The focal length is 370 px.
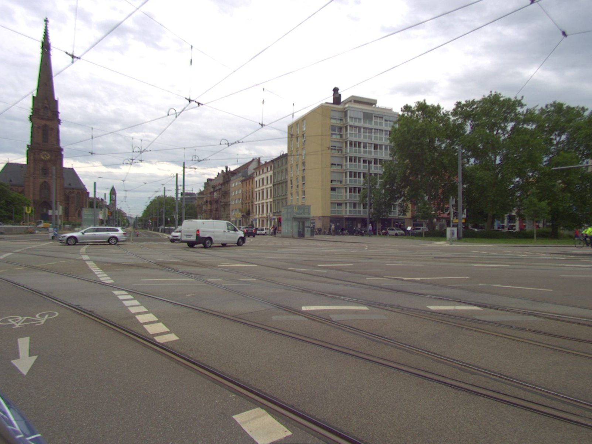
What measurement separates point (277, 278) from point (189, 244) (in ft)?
49.4

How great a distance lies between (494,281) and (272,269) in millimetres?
6649

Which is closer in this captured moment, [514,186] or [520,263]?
[520,263]

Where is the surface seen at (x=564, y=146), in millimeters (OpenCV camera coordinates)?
(35901, -9809, 49369)

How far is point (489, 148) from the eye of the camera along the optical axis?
46.9 m

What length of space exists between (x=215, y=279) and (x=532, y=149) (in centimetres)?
4890

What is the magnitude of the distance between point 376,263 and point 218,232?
45.5ft

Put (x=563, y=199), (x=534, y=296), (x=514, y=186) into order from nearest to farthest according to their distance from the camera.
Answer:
(x=534, y=296)
(x=563, y=199)
(x=514, y=186)

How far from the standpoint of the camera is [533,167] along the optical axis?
4876cm

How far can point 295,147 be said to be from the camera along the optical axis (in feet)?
247

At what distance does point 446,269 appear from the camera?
41.2 ft

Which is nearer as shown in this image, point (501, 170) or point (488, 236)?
point (501, 170)

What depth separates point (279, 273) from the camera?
1146cm

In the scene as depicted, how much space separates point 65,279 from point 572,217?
60515mm

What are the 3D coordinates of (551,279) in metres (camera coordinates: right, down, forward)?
(6.88, 1.51, 9.94)

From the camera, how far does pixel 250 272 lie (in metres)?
11.9

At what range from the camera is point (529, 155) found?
46350 millimetres

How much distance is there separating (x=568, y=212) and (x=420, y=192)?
20.2 metres

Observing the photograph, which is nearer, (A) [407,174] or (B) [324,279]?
(B) [324,279]

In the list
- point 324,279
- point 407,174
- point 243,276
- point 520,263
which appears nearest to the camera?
point 324,279

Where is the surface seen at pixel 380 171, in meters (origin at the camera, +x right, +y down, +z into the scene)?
(15.83, -9.21, 68.85)

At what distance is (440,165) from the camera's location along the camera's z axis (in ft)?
171

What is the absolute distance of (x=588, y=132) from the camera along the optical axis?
152 ft
